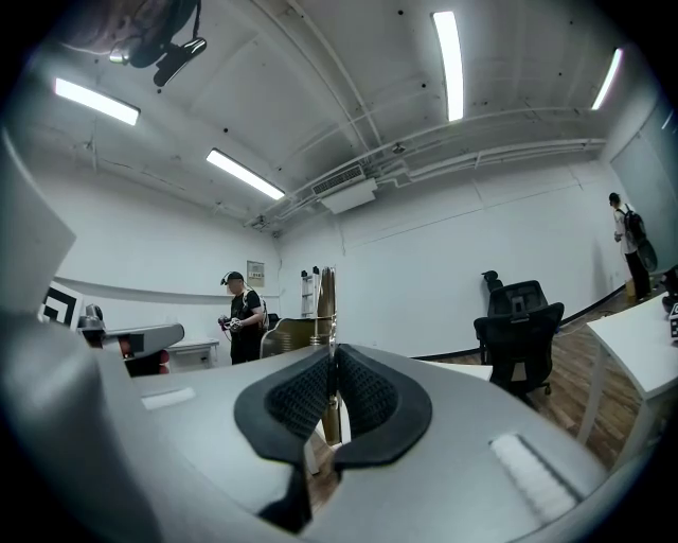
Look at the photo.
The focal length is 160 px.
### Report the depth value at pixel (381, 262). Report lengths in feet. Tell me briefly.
7.1 ft, roughly.

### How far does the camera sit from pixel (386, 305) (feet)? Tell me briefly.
Approximately 6.9 ft.

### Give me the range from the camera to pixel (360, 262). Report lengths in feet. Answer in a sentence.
Pixel (360, 262) sits about 7.6 ft away.

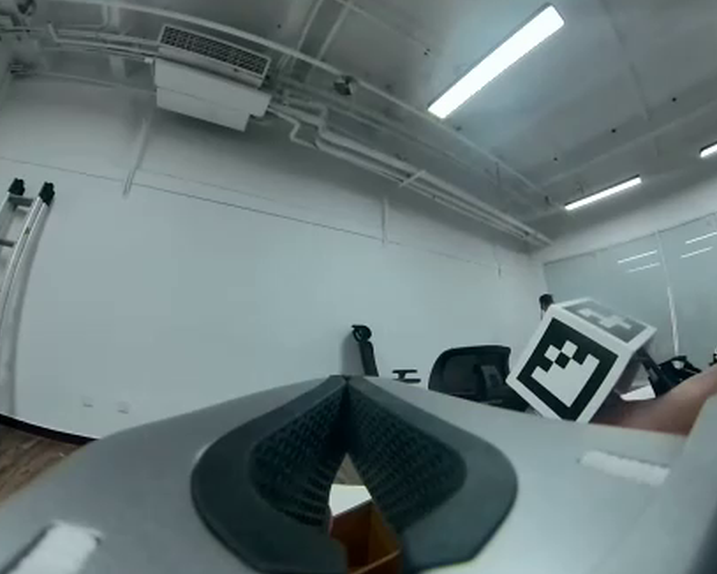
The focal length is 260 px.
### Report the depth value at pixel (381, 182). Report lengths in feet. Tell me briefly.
10.6 ft, roughly.

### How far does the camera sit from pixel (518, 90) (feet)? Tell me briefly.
Approximately 6.9 ft.

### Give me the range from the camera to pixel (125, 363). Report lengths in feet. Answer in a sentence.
Pixel (125, 363) sits about 5.3 ft away.

